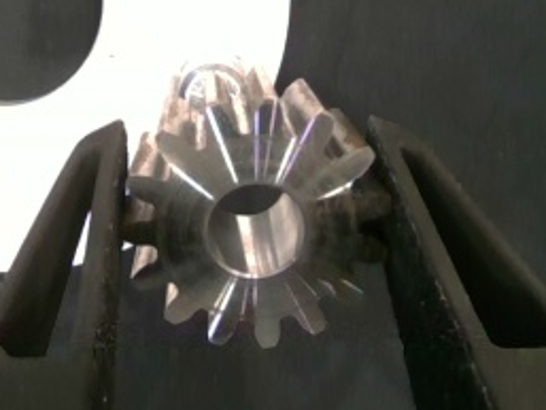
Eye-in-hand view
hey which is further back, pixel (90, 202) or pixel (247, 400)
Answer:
Pixel (247, 400), by depth.
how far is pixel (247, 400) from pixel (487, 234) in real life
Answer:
It comes to 122 mm.
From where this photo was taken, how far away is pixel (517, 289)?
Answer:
About 89 mm from the camera.
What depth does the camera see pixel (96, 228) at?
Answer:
Pixel (96, 228) sits about 91 mm away.
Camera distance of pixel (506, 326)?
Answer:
Approximately 91 mm.
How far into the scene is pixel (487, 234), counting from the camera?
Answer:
95 mm from the camera.
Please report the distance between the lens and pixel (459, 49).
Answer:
I'd say 175 mm.
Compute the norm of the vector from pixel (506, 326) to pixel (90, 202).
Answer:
Looks like 59 mm.
